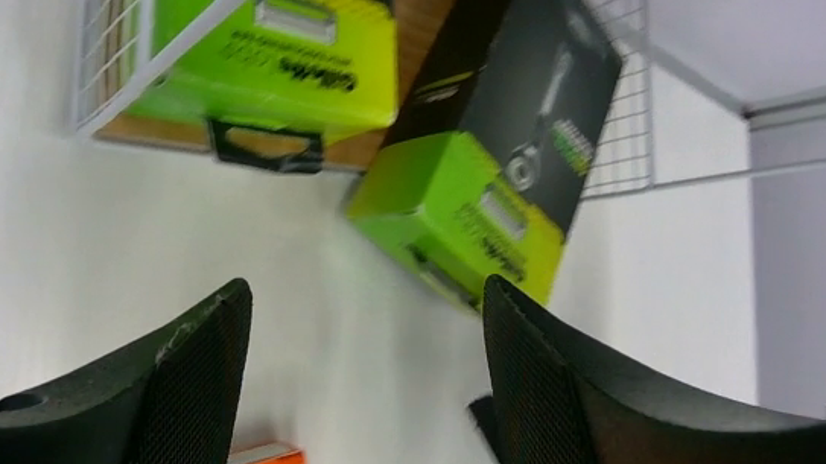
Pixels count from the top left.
If you faced the camera, which of your ears, left or right, would be farther from the inner pack at [276, 29]? Format: JSON
=> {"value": "left"}
If the left half of the photo were blacked out, could you still see the inner pack at [276, 29]? Format: JSON
=> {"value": "no"}
